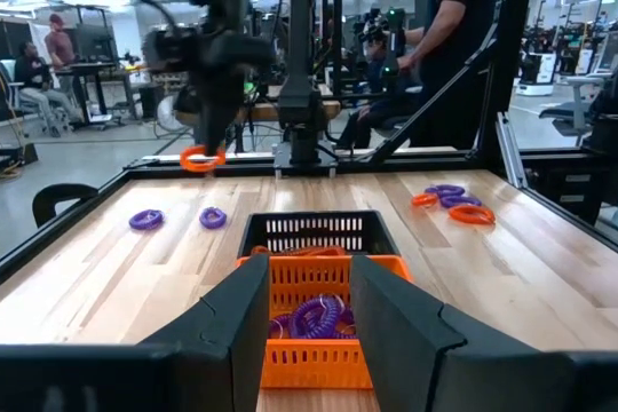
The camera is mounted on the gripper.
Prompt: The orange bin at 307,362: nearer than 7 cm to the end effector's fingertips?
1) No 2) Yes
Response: 1

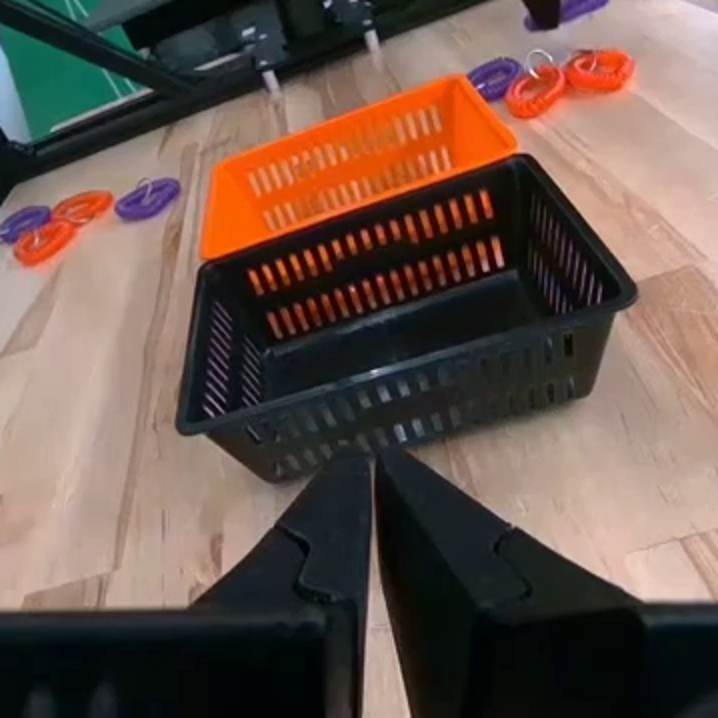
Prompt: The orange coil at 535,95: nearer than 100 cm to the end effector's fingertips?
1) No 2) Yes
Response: 2

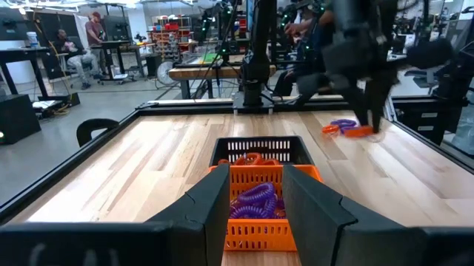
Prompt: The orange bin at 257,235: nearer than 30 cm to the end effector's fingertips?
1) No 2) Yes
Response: 2

